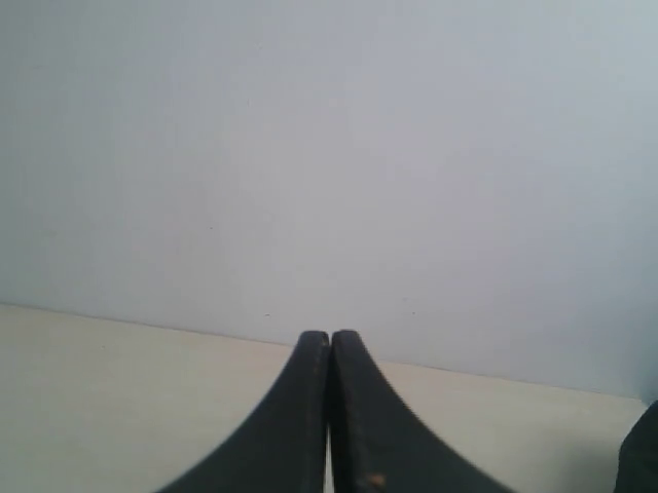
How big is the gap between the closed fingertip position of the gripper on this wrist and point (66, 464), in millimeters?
479

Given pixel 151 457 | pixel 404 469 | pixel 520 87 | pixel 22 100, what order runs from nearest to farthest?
pixel 404 469
pixel 151 457
pixel 520 87
pixel 22 100

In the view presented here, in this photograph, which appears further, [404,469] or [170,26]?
[170,26]

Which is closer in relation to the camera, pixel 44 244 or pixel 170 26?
pixel 170 26

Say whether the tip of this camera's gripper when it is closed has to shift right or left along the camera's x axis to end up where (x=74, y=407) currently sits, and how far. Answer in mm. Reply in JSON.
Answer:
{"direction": "left", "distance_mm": 279}

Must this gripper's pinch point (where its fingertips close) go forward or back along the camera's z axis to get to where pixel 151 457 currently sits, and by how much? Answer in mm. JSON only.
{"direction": "forward", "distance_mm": 386}

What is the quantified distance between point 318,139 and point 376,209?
11.9 cm

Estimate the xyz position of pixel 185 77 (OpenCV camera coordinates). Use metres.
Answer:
(-0.177, -0.186, 0.637)

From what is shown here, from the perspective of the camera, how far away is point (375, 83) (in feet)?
2.005

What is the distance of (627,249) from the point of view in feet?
2.117

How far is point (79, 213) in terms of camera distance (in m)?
0.716

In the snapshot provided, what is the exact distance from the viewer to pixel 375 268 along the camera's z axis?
69.4 centimetres

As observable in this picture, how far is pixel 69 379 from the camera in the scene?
0.613 meters

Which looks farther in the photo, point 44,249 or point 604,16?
point 44,249

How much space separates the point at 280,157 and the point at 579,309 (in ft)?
1.459

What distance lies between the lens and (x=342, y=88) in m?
0.618

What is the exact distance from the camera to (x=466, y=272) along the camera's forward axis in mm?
680

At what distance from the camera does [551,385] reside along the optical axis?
72.2 cm

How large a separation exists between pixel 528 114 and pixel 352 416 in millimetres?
595

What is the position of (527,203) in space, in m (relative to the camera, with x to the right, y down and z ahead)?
(0.252, -0.028, 0.640)

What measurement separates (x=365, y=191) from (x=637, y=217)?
1.102ft

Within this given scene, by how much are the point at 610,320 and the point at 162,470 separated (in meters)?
0.577

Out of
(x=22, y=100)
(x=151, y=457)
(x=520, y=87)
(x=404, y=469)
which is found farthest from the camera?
(x=22, y=100)

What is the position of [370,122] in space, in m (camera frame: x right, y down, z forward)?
(0.054, -0.128, 0.628)

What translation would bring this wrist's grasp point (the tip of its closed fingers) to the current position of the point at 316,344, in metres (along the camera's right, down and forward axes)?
(-0.002, -0.007, -0.013)

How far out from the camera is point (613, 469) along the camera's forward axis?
22.44 inches

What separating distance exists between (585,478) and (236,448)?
611 mm
